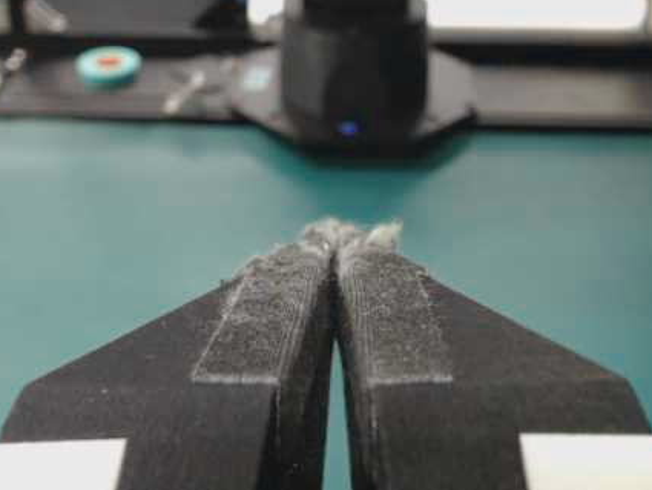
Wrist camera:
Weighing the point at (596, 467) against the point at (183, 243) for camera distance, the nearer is the point at (596, 467).
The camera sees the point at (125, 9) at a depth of 164.3 centimeters.
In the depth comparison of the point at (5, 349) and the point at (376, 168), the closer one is the point at (5, 349).
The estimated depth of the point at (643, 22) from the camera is 104.4 centimeters.
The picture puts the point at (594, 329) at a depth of 59.3 centimeters.
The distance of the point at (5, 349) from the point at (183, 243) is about 14.2 centimeters.
